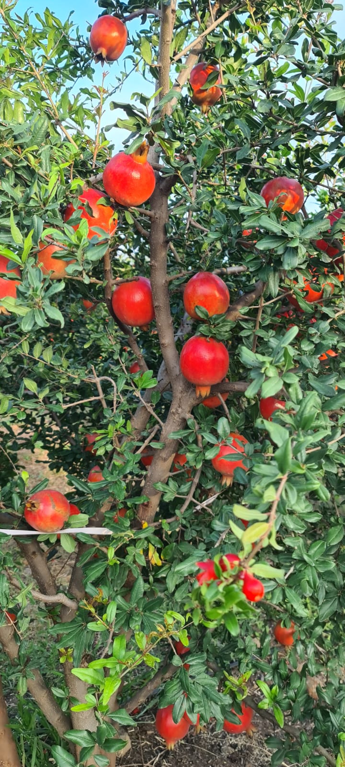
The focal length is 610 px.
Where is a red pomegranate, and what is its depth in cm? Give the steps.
Position in the image: (130, 177)
Edges: (122, 204), (143, 141)
Apparent size = √((143 − 122)² + (204 − 141)²) = 66 px
True size ≈ 10.5 cm
Depth = focal length × true size ÷ apparent size = 610 × 10.5 ÷ 66 = 97.0 cm
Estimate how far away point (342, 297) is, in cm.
99.5
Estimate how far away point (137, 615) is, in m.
1.022
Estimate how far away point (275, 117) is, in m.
0.979
